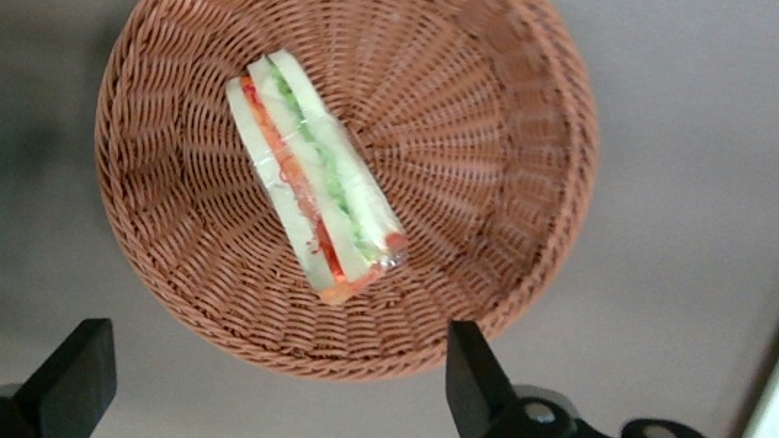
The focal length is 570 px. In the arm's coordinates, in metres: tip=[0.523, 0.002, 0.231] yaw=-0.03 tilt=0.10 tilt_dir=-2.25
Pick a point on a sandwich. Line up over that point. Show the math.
Sandwich: at (316, 176)
Going straight down, the gripper lands at: (316, 190)
Gap right in the picture ≈ 0.000 m
Gap up in the picture ≈ 0.005 m
Picture right, in the arm's axes = (cos(yaw), sin(yaw)) = (cos(-0.03), sin(-0.03)) = (1.000, -0.030)
Picture up, in the arm's axes = (-sin(yaw), cos(yaw)) = (0.030, 1.000)
Move = gap right × picture right + gap up × picture up = 0.000 × (1.000, -0.030) + 0.005 × (0.030, 1.000) = (0.000, 0.005) m
New position = tip + move = (0.523, 0.002) + (0.000, 0.005) = (0.523, 0.007) m
Distance to move = √(0.000² + 0.005²) = 0.005 m
Lined up before moving (within 0.02 m)? 0.005 < 0.02, so yes
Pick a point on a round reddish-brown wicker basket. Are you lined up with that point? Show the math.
Round reddish-brown wicker basket: at (498, 51)
Going straight down, the gripper lands at: (316, 190)
Gap right in the picture ≈ 0.106 m
Gap up in the picture ≈ 0.063 m
Picture right, in the arm's axes = (cos(yaw), sin(yaw)) = (cos(-0.03), sin(-0.03)) = (1.000, -0.030)
Picture up, in the arm's axes = (-sin(yaw), cos(yaw)) = (0.030, 1.000)
Move = gap right × picture right + gap up × picture up = 0.106 × (1.000, -0.030) + 0.063 × (0.030, 1.000) = (0.108, 0.060) m
New position = tip + move = (0.523, 0.002) + (0.108, 0.060) = (0.631, 0.062) m
Distance to move = √(0.108² + 0.060²) = 0.124 m
Lined up (within 0.02 m)? 0.124 ≥ 0.02, so no
